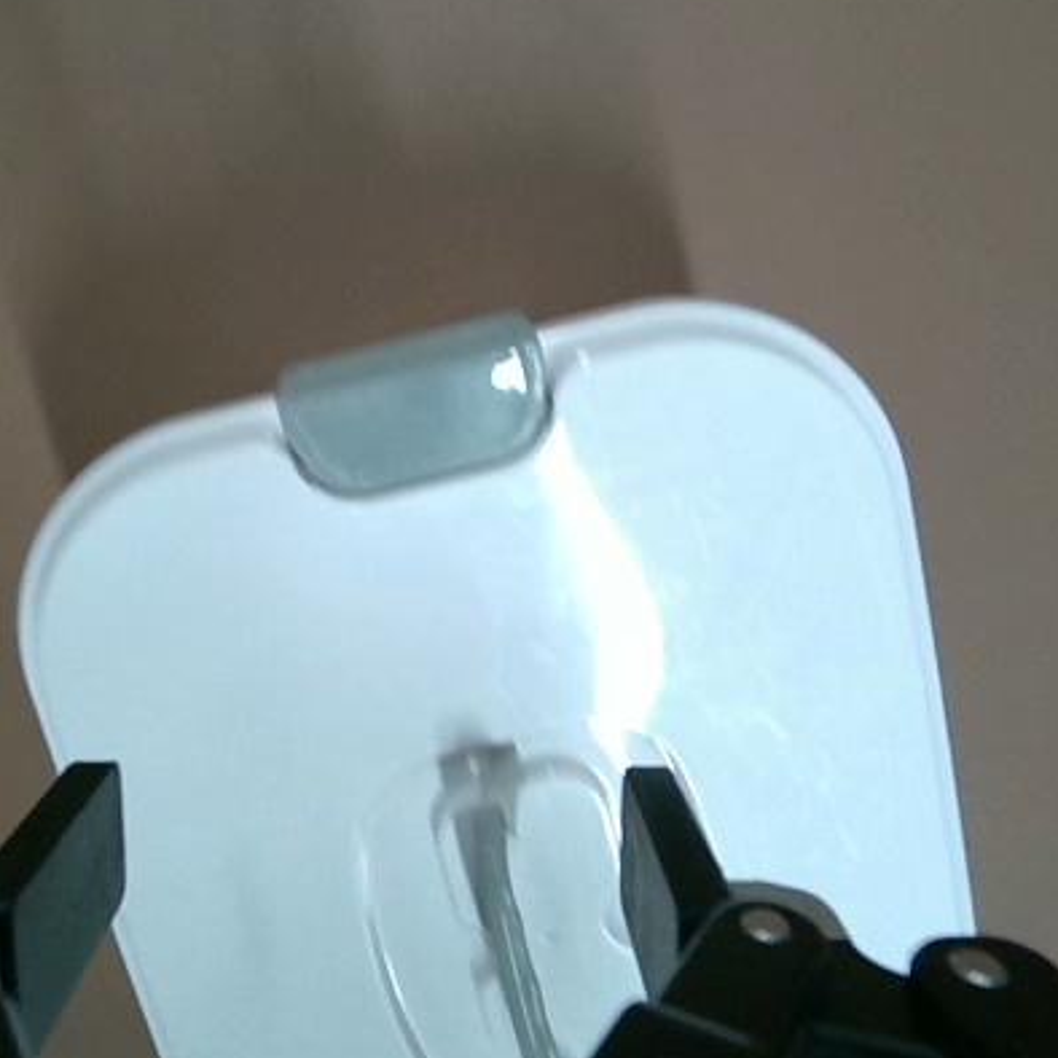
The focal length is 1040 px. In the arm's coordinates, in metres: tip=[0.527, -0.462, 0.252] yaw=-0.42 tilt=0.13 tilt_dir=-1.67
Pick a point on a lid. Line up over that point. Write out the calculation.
Lid: pixel (369, 672)
Where the gripper would land: (378, 606)
Error right in the image ~ -0.003 m
Error up in the image ~ -0.019 m
Image right, in the arm's axes = (cos(yaw), sin(yaw)) = (cos(-0.42), sin(-0.42)) = (0.913, -0.408)
Image up, in the arm's axes = (-sin(yaw), cos(yaw)) = (0.408, 0.913)
Move = error right * image right + error up * image up = -0.003 * (0.913, -0.408) + (-0.019) * (0.408, 0.913) = (-0.010, -0.016) m
New position = tip + move = (0.527, -0.462) + (-0.010, -0.016) = (0.517, -0.478) m
Distance to move = sqrt((-0.010)**2 + (-0.016)**2) = 0.019 m
Already lined up (within 0.02 m)? 0.019 < 0.02, so yes
